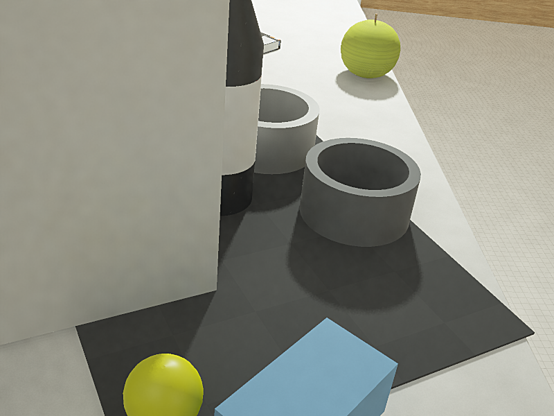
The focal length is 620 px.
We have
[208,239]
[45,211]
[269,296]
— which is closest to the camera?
[45,211]

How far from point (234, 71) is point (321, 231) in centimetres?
14.7

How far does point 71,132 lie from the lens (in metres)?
0.330

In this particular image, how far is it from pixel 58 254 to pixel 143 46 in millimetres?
134

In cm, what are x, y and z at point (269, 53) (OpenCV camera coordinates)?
(-1.0, -20.9, 84.7)

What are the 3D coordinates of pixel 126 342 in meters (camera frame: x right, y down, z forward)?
(-0.095, 0.085, 0.395)

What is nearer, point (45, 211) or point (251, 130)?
point (45, 211)

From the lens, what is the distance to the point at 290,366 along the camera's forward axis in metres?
0.338

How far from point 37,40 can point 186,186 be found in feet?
0.404

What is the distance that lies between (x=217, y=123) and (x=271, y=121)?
0.925 feet

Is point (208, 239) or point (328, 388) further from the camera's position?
point (208, 239)

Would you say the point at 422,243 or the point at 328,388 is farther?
the point at 422,243

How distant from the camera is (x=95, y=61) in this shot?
12.42 inches

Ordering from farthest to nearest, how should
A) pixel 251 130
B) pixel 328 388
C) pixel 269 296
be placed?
pixel 251 130 → pixel 269 296 → pixel 328 388

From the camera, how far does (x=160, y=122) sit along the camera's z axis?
13.81 inches

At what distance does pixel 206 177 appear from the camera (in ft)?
1.265

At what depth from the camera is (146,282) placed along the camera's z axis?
410mm

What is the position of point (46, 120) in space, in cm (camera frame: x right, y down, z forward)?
(-11.9, -4.5, 32.1)

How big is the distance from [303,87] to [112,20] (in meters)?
0.471

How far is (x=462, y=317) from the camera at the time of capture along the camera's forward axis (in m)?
0.443

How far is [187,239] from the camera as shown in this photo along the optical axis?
0.406 m

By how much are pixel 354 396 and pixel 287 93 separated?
368 mm

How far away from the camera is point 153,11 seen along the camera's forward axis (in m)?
0.315
